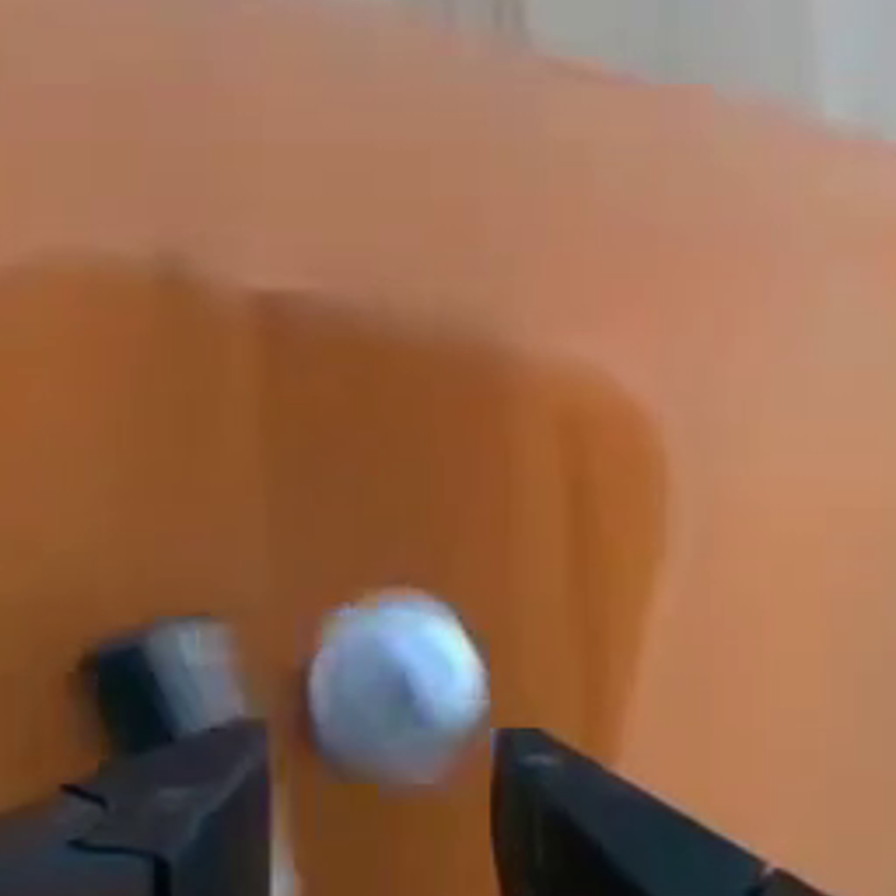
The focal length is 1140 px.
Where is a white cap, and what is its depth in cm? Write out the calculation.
Position in the image: (393, 684)
Edges: (399, 593), (399, 782)
Size in the image = 782 - 593 = 189 px
True size ≈ 2.7 cm
Distance = focal length · true size / size in the image = 1140 · 2.7 / 189 = 16.3 cm
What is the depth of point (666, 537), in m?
0.17
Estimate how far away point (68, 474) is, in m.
0.16
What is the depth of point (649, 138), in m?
0.17
